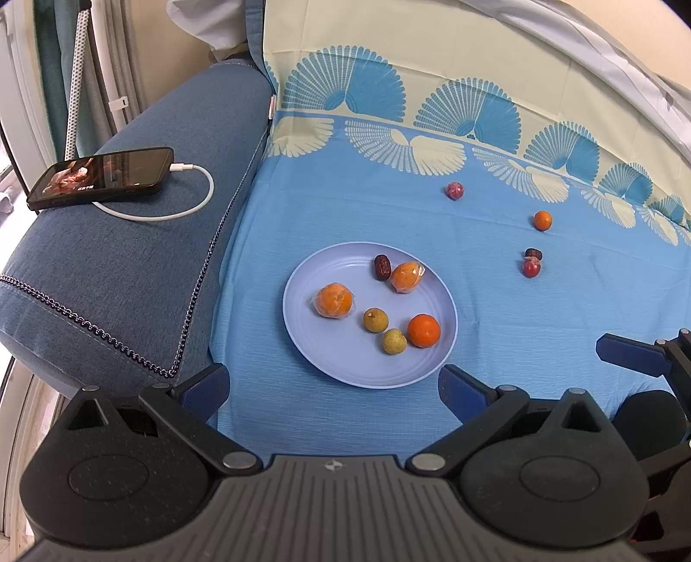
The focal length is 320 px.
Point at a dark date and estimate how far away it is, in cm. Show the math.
Pixel: (382, 267)
Opposite edges: (380, 254), (384, 281)
Size in pixels = √((384 - 380)² + (281 - 254)²) = 27 px
Actual size ≈ 3.4 cm
Distance = focal length · actual size / size in pixels = 320 · 3.4 / 27 = 40.3 cm
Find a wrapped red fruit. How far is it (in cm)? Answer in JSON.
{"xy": [454, 190], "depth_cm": 51.6}
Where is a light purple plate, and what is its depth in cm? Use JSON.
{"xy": [337, 368], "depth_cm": 31.7}
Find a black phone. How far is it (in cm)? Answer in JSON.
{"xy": [102, 177], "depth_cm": 23.0}
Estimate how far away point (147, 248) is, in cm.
23.7
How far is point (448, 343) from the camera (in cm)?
32.8
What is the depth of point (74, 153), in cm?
52.9
